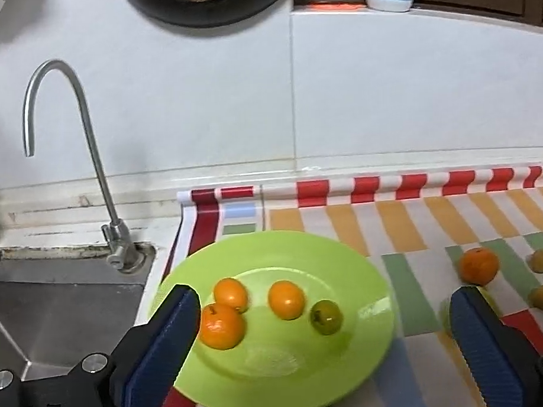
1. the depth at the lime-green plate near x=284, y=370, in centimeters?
Somewhere near 26.4 centimeters.
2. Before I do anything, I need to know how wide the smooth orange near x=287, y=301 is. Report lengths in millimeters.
That'd be about 32 millimeters.
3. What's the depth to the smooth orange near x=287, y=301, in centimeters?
Around 30.1 centimeters.
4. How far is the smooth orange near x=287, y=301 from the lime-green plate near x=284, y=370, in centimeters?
That's roughly 6.1 centimeters.
